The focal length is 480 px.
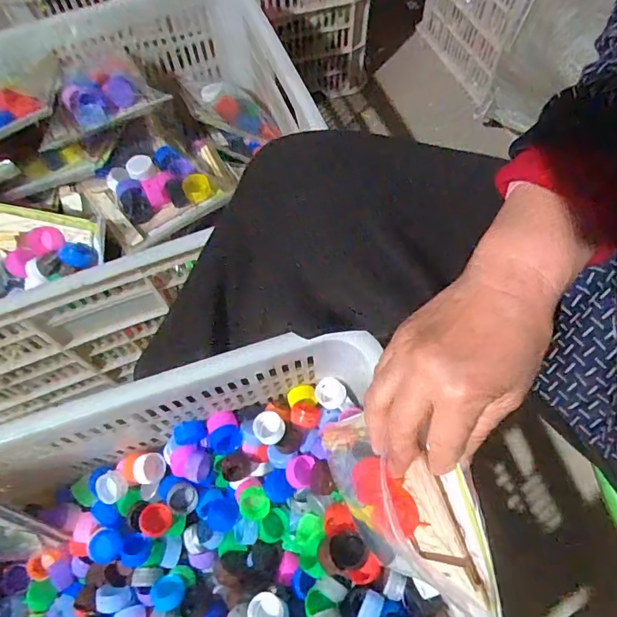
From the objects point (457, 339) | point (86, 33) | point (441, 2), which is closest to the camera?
point (457, 339)

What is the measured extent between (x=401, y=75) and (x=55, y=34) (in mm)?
642

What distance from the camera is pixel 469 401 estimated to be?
0.832 feet

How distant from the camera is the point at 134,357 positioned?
0.646 metres

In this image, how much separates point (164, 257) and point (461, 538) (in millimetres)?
353

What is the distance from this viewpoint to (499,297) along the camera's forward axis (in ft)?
0.876

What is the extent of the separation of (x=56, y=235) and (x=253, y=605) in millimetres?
447

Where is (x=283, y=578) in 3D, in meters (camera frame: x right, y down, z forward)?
(-0.026, 0.287, 0.507)

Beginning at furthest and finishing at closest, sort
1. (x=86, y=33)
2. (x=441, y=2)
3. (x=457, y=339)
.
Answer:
(x=441, y=2) → (x=86, y=33) → (x=457, y=339)

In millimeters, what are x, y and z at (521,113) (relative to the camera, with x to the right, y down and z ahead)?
(334, -306, 750)

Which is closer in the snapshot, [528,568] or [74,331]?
[74,331]

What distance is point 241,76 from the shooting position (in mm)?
739

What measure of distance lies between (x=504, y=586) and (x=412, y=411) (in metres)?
0.505

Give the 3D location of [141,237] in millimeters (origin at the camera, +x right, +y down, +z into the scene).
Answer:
(-194, -82, 555)

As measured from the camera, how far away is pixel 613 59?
301 millimetres

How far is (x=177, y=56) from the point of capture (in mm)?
720

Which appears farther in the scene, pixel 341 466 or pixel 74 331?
pixel 74 331

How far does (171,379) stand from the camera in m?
0.417

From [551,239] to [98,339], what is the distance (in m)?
0.513

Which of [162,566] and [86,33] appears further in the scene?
[86,33]

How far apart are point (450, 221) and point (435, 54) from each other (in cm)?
73.0

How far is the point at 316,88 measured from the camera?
94.3cm

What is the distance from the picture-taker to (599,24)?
651 millimetres
